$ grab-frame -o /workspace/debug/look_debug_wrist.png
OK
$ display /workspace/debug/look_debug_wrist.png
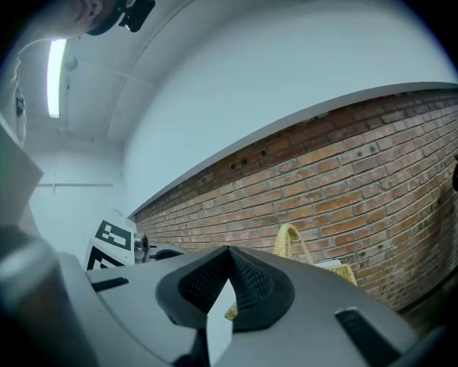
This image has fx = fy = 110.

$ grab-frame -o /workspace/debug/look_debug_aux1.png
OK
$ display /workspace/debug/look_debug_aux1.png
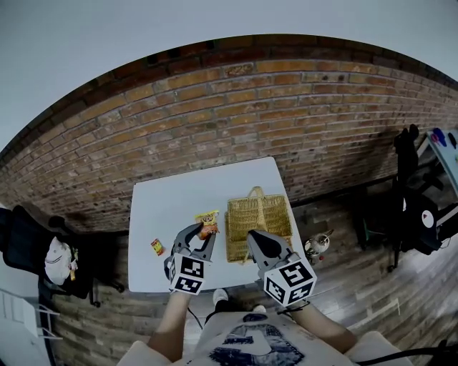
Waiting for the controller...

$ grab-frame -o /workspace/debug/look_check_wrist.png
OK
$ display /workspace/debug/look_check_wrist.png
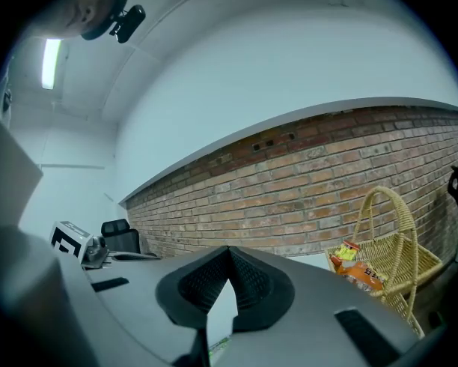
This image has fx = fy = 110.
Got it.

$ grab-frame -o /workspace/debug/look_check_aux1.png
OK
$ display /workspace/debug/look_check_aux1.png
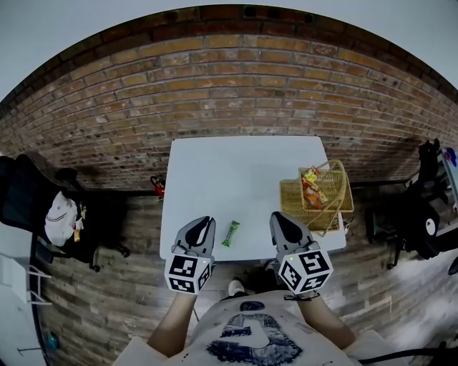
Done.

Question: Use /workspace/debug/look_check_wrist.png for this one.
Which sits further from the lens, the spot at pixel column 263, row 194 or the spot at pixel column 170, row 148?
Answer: The farther one is the spot at pixel column 170, row 148.

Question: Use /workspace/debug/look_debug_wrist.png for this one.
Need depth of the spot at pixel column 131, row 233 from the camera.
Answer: I'd say 14.4 cm.

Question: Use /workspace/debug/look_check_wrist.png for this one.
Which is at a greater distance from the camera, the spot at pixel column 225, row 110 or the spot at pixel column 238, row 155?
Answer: The spot at pixel column 238, row 155, it's more distant.

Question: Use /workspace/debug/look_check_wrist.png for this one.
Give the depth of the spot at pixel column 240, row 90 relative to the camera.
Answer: Looks like 50.5 cm.

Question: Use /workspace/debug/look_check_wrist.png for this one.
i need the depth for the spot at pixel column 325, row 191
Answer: Depth: 44.5 cm.

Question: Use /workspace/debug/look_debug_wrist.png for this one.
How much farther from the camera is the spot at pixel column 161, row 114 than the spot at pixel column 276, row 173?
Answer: Close to 43.4 cm.

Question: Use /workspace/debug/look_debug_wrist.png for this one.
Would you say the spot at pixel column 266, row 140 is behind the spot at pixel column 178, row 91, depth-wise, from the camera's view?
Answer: no

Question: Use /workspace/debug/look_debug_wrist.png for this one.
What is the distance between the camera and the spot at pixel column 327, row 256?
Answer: 37.7 cm.

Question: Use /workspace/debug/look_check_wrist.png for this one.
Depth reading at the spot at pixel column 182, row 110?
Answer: It's 69.5 cm away.

